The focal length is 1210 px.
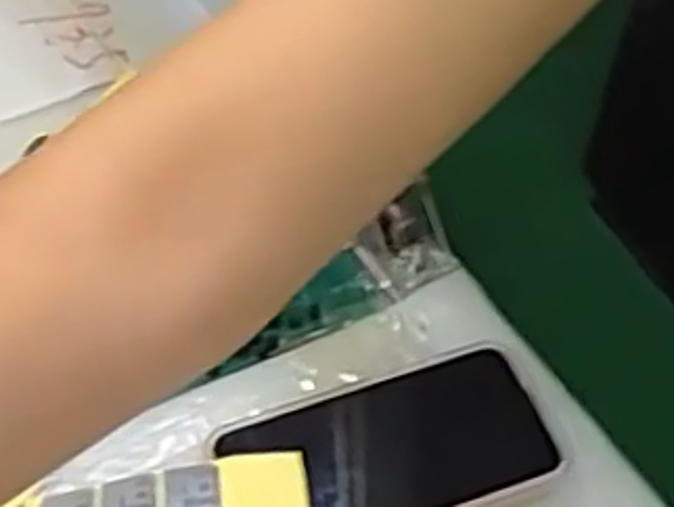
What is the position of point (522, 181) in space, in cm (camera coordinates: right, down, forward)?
(9.1, -3.6, 59.9)

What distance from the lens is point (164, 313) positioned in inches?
11.44

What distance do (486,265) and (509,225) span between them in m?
0.023

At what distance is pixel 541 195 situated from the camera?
59.9cm

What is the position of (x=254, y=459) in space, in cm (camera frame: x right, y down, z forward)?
(-3.6, 8.9, 52.7)

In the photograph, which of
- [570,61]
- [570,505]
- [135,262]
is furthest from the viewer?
[570,61]

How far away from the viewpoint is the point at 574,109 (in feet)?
1.942

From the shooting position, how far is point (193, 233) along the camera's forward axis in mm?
296

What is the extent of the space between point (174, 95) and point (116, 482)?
257mm

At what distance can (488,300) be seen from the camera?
593 mm

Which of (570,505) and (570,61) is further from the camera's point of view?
(570,61)

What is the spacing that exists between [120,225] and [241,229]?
0.031 m

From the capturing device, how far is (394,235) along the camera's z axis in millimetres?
612

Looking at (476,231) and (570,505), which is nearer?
(570,505)

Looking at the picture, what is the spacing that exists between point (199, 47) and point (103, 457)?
0.268 meters

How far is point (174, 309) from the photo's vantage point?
292mm

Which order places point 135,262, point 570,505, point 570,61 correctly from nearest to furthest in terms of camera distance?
1. point 135,262
2. point 570,505
3. point 570,61

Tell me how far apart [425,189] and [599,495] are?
17.1 cm

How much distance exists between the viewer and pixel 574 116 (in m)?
0.592

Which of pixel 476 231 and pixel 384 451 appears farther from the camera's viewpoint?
pixel 476 231

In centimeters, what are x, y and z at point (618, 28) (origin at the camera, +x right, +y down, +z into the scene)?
(13.3, -10.7, 57.7)

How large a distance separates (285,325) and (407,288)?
63mm

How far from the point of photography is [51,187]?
11.60 inches
